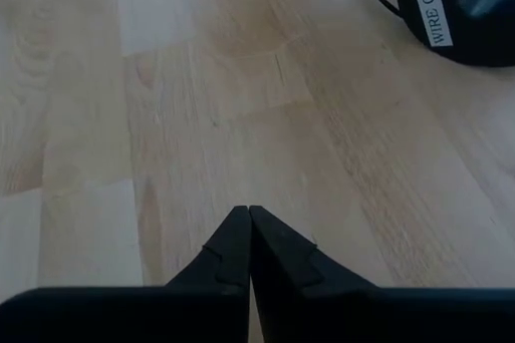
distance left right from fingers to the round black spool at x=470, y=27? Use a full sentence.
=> Compared with the fingertips, the round black spool at x=470, y=27 sits off to the side by 9.5 centimetres to the right.
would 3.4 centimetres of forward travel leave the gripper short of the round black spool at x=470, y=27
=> yes
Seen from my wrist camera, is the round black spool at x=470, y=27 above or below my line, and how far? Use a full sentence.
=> In the wrist camera image, the vertical offset of the round black spool at x=470, y=27 from the gripper's pointing line is 6.2 centimetres up.
